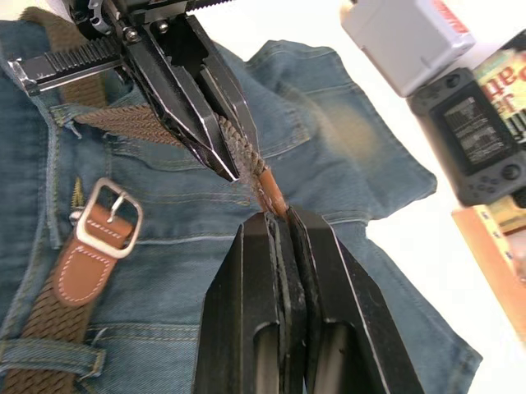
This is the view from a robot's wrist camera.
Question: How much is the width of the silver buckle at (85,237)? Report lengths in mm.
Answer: 37mm

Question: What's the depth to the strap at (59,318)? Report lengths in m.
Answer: 0.178m

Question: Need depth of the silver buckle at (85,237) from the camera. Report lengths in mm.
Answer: 190mm

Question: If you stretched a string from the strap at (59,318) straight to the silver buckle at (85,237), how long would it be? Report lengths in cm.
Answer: 4.5cm

